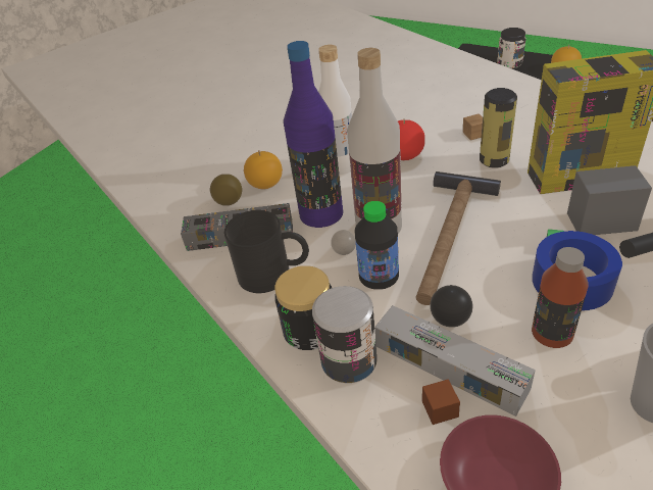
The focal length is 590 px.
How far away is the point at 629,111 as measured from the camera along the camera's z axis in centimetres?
90.2

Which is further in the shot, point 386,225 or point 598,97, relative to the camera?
point 598,97

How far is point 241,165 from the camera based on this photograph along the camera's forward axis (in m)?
1.153

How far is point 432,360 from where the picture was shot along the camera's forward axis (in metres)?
0.736

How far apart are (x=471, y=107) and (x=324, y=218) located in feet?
1.500

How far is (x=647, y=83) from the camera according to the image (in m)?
0.871

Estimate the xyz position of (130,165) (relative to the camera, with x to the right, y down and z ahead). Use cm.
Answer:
(-39.7, -16.0, 119.5)

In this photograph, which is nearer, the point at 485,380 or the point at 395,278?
the point at 485,380

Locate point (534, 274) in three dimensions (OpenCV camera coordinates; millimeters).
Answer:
(295, 41, 842)

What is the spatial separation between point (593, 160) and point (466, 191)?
0.206m

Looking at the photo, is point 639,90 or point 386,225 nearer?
point 386,225

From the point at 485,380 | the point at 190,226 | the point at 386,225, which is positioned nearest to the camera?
the point at 485,380

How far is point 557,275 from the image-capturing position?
701mm

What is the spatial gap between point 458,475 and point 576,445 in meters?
0.142

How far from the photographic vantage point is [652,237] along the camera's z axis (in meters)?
0.701

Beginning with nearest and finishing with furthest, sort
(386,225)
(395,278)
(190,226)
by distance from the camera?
(386,225) < (395,278) < (190,226)

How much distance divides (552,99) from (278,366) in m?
0.566

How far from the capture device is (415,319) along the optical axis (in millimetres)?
772

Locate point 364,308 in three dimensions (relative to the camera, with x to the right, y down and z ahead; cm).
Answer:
(4.6, 7.6, 70.4)

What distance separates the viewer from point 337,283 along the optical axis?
0.893 metres

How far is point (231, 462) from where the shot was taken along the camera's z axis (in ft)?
5.061

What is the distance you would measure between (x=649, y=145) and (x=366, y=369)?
704 mm

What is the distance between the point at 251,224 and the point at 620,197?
0.546 meters
